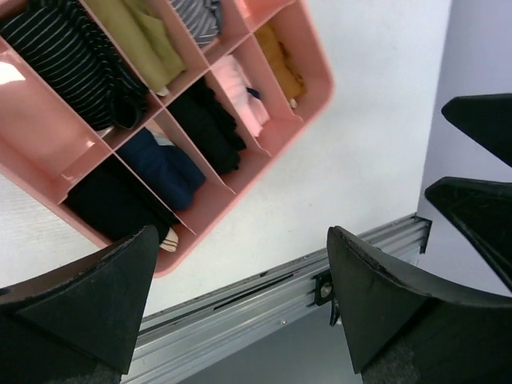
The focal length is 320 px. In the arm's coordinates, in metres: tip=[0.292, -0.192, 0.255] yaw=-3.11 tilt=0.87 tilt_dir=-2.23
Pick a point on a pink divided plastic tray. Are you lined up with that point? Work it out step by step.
Pink divided plastic tray: pixel (50, 148)
Where the gripper would land if lowered vertically: (135, 174)
Error right in the picture ≈ -0.060 m
Error up in the picture ≈ 0.023 m
Picture right, in the arm's axes = (cos(yaw), sin(yaw)) = (cos(-3.11), sin(-3.11)) = (-1.000, -0.032)
Picture up, in the arm's axes = (-sin(yaw), cos(yaw)) = (0.032, -1.000)
Move = error right × picture right + error up × picture up = -0.060 × (-1.000, -0.032) + 0.023 × (0.032, -1.000) = (0.061, -0.021) m
New position = tip + move = (0.292, -0.192) + (0.061, -0.021) = (0.353, -0.213) m
Distance to move = √(0.061² + (-0.021)²) = 0.065 m
Lined up (within 0.02 m)? 0.065 ≥ 0.02, so no
